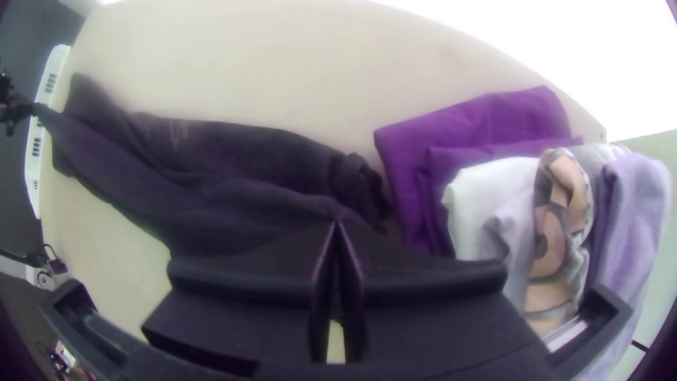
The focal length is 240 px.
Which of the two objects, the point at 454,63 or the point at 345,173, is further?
the point at 454,63

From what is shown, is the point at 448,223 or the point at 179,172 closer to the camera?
the point at 448,223

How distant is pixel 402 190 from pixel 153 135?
22.8cm

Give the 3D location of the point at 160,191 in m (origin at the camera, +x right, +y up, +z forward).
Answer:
(-0.160, -0.027, 0.172)

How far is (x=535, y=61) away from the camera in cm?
21.6

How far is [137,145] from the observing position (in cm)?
18.4

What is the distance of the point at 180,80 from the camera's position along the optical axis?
23.7 cm

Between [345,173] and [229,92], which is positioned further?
[229,92]

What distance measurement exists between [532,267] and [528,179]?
2.26 inches

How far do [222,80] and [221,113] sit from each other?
39 mm

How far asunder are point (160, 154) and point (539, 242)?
11.35 inches

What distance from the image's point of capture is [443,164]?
15.7 cm

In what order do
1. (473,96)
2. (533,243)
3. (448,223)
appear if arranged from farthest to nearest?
(473,96) > (448,223) > (533,243)

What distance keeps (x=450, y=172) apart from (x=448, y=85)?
0.112m

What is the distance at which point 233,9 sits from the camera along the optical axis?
0.240 meters

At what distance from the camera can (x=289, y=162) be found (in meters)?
0.194

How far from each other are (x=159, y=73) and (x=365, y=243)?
33.3 cm

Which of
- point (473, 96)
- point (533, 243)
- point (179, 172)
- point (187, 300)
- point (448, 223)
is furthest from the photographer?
point (473, 96)

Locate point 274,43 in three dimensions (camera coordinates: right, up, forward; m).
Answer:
(-0.069, 0.127, 0.232)

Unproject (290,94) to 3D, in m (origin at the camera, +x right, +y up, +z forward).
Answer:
(-0.048, 0.066, 0.227)

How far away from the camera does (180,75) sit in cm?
23.7

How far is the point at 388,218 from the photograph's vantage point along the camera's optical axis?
7.82 inches

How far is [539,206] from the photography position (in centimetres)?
9.5
